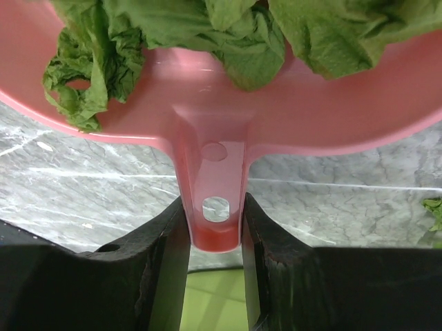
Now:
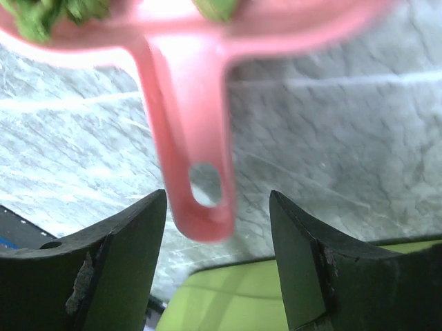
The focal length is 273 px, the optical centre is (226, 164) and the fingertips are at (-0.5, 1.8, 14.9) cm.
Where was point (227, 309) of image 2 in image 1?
[222, 311]
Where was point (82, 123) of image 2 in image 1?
[116, 186]
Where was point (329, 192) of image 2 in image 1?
[308, 235]
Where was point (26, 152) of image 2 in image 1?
[56, 198]
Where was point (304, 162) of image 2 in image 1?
[293, 219]
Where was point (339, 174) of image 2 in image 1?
[317, 226]
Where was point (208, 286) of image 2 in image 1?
[205, 289]
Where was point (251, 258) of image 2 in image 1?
[238, 265]
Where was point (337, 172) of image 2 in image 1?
[316, 225]
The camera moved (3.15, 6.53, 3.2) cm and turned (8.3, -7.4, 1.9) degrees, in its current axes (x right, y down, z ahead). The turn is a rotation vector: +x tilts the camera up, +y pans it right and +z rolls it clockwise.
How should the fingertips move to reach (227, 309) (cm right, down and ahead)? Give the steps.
Match in image 1: (222, 311)
Lens distortion: small
Corrected for the turn = (222, 311) rotated by (-8.3, 7.4, -1.9) degrees = (265, 368)
Disparity in y = 368 - 309 = 59 px
Pixels from centre = 368 - 164 = 204 px
Depth = (focal length * move down - pixels from centre * move ahead) / disparity = (273 * 6.53 - 204 * 3.2) / 59 = (1782.69 - 652.8) / 59 = 1129.89 / 59 = 19.2 cm
Right of the camera: about 0.1 cm
Down from the camera: about 10.4 cm
From the fingertips = (right, down, depth) - fingertips = (0.1, 10.4, 19.2) - (-0.5, 1.8, 14.9) = (0.6, 8.6, 4.3) cm
If I closed now, would that point be between the fingertips? no
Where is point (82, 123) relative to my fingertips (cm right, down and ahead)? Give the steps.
Match in image 1: (116, 186)
Lens distortion: small
Corrected for the turn = (116, 186) rotated by (-8.3, 7.4, -1.9) degrees = (155, 228)
Disparity in y = 228 - 123 = 105 px
Pixels from centre = 228 - 164 = 64 px
Depth = (focal length * move down - pixels from centre * move ahead) / disparity = (273 * 6.53 - 64 * 3.2) / 105 = (1782.69 - 204.8) / 105 = 1577.89 / 105 = 15.0 cm
Right of the camera = (x - centre x) * depth / focal length = (82 - 226) * 15.0 / 273 = -7.9 cm
Down from the camera = (y - centre y) * depth / focal length = (123 - 164) * 15.0 / 273 = -2.3 cm
From the fingertips = (right, down, depth) - fingertips = (-7.9, -2.3, 15.0) - (-0.5, 1.8, 14.9) = (-7.4, -4.1, 0.1) cm
If I closed now, would that point be between the fingertips? no
